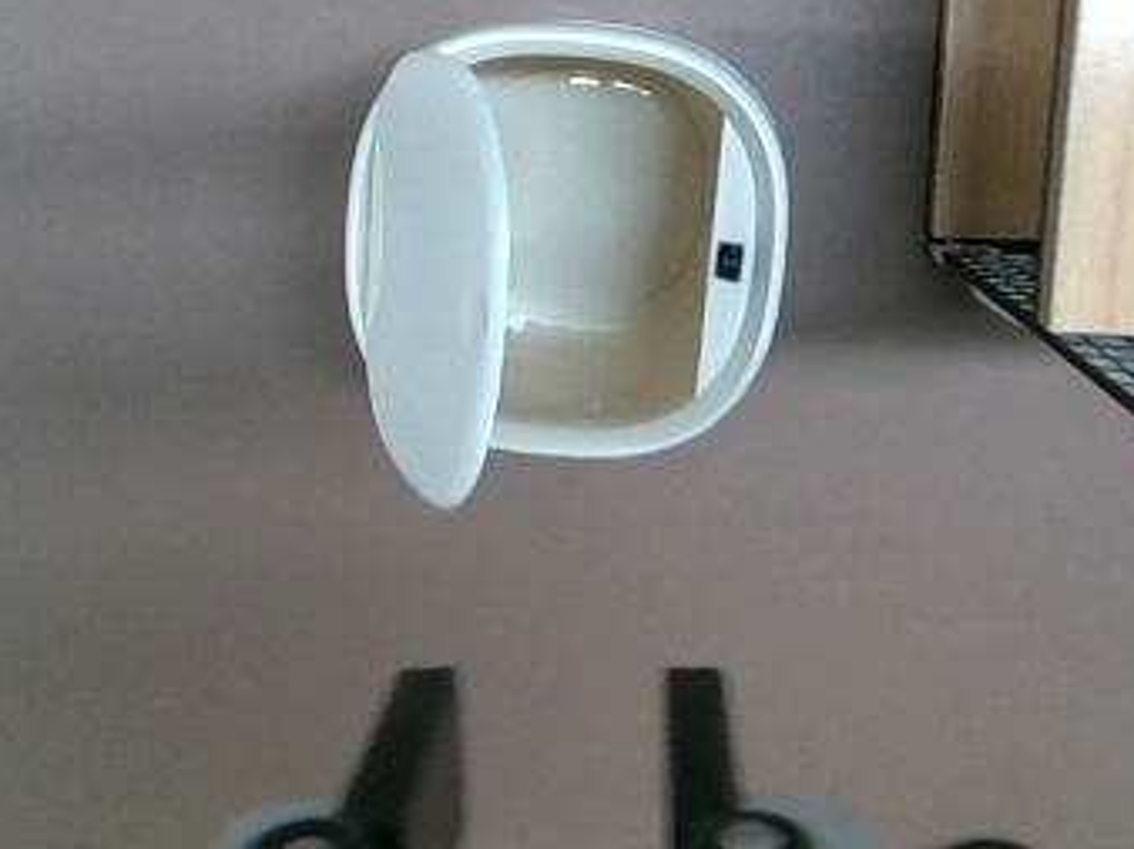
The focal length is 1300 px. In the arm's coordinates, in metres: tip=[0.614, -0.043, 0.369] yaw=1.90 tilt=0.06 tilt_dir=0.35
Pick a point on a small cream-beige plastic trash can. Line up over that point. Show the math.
Small cream-beige plastic trash can: pixel (572, 253)
Where the gripper would land: (629, 226)
Gap right in the image ≈ -0.023 m
Gap up in the image ≈ -0.011 m
Image right, in the arm's axes = (cos(yaw), sin(yaw)) = (cos(1.90), sin(1.90)) = (-0.323, 0.946)
Image up, in the arm's axes = (-sin(yaw), cos(yaw)) = (-0.946, -0.323)
Move = gap right × image right + gap up × image up = -0.023 × (-0.323, 0.946) + (-0.011) × (-0.946, -0.323) = (0.018, -0.018) m
New position = tip + move = (0.614, -0.043) + (0.018, -0.018) = (0.632, -0.061) m
Length of the move = √(0.018² + (-0.018)²) = 0.025 m
Lined up to begin with (within 0.02 m)? 0.025 ≥ 0.02, so no
